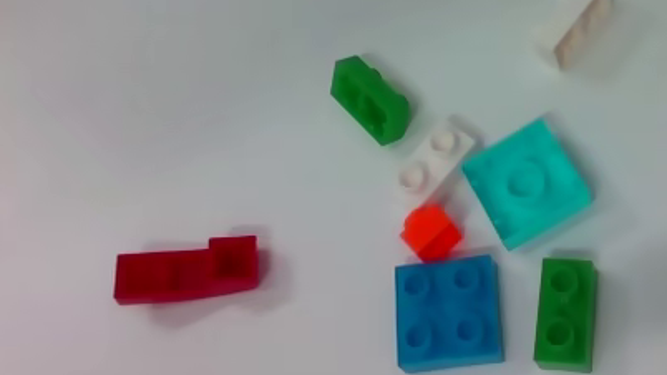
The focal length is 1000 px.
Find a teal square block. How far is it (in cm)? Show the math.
Location: (528, 186)
Edge pixels: (484, 208), (569, 159)
Size in pixels = √((569 − 484)² + (208 − 159)²) = 98 px
Real size ≈ 3.1 cm
Distance from the camera = focal length × real size ÷ size in pixels = 1000 × 3.1 ÷ 98 = 31.6 cm
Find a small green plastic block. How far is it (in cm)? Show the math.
Location: (362, 92)
Edge pixels: (335, 63), (404, 131)
Size in pixels = √((404 − 335)² + (131 − 63)²) = 97 px
Real size ≈ 3.5 cm
Distance from the camera = focal length × real size ÷ size in pixels = 1000 × 3.5 ÷ 97 = 36.1 cm
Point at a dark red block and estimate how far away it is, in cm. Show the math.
Location: (151, 277)
Edge pixels: (116, 284), (259, 259)
Size in pixels = √((259 − 116)² + (284 − 259)²) = 145 px
Real size ≈ 4.9 cm
Distance from the camera = focal length × real size ÷ size in pixels = 1000 × 4.9 ÷ 145 = 33.8 cm
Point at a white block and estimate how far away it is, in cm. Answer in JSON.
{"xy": [583, 9], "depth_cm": 34.1}
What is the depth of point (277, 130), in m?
0.37
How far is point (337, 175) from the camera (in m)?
0.35
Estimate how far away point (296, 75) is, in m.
0.38
